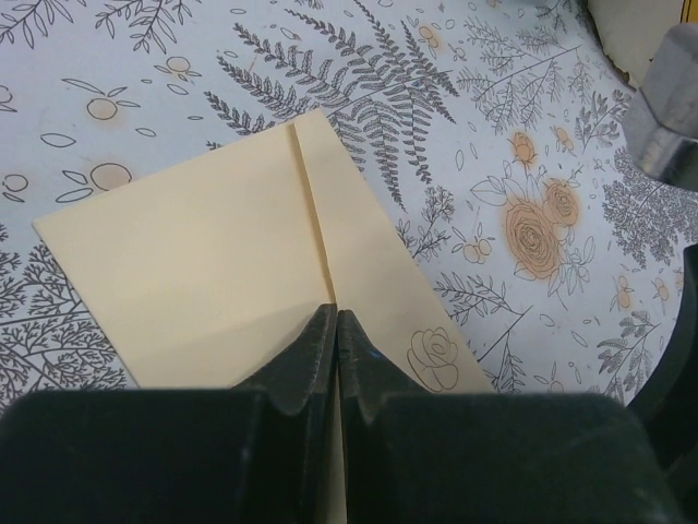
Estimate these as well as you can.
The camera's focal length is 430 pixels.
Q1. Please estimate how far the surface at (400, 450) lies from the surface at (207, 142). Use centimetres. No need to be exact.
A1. 14 centimeters.

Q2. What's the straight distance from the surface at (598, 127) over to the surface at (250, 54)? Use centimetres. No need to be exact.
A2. 25 centimeters.

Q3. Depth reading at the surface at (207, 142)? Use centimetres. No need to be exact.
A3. 15 centimeters.

